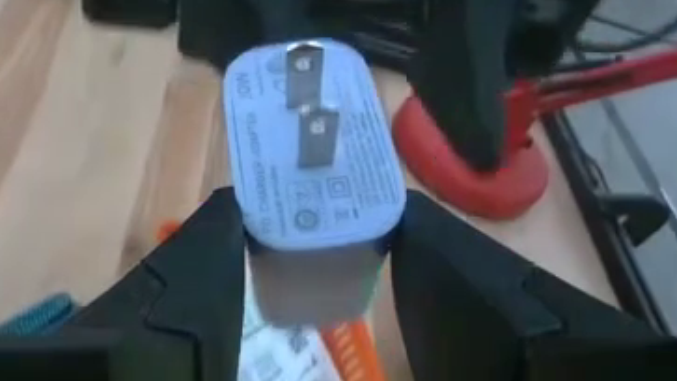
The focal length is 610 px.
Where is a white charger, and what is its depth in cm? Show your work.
Location: (317, 176)
Opposite edges: (238, 197), (397, 166)
Span in the image = sqrt((397 - 238)^2 + (197 - 166)^2) = 162 px
True span ≈ 2.7 cm
Distance = focal length * true span / span in the image = 610 * 2.7 / 162 = 10.2 cm
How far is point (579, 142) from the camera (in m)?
0.608
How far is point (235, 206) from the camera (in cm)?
9.7
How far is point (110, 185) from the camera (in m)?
0.426
